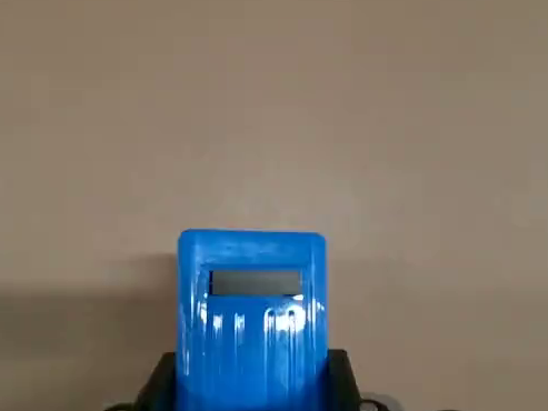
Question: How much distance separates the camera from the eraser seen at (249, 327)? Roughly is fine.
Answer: 14 cm.

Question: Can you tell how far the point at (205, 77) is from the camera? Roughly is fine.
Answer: 24 cm.

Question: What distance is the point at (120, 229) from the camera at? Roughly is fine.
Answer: 22 cm.

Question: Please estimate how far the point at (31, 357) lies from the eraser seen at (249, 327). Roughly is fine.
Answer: 13 cm.

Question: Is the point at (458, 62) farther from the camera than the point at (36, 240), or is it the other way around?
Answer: The point at (458, 62).

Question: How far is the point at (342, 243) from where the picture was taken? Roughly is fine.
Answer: 24 cm.

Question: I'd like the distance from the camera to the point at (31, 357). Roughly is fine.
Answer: 21 cm.

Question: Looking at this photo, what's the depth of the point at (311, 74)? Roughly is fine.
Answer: 25 cm.

